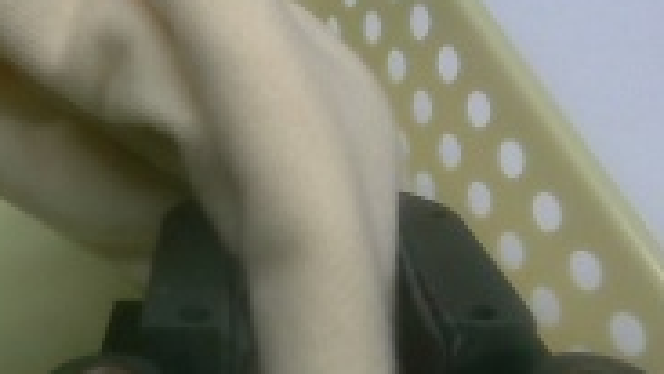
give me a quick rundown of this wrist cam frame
A dark gripper at the bottom of the frame has a bunched, cream-colored fabric between its jaws. Behind it is a yellowish-green perforated wall, with a plain pale surface beyond that. The image is fairly blurry.
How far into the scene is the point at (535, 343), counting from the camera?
79 millimeters.
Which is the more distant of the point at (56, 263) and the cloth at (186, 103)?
The point at (56, 263).
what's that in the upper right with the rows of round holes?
It looks like the perforated side of a yellow-green plastic basket or bin.
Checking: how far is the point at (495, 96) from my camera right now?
185 millimeters.
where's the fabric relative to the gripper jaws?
The fabric is between the two dark gripper jaws.
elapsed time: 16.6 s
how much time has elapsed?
16.6 s have elapsed.
